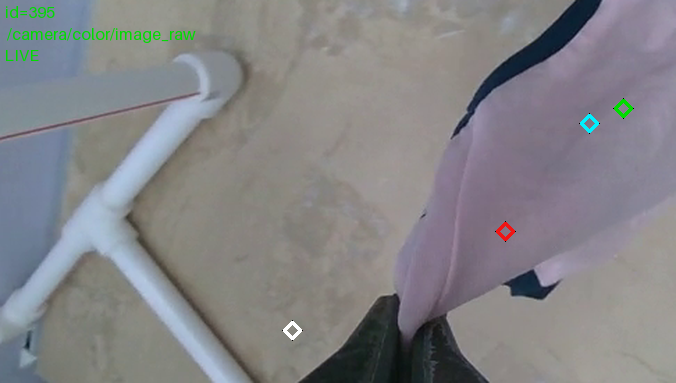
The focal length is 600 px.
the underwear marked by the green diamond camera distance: 157 millimeters.
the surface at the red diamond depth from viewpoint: 135 millimeters.
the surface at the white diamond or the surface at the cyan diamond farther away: The surface at the white diamond.
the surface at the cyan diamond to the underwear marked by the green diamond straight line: 13 millimeters.
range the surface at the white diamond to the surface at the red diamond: 411 millimeters.
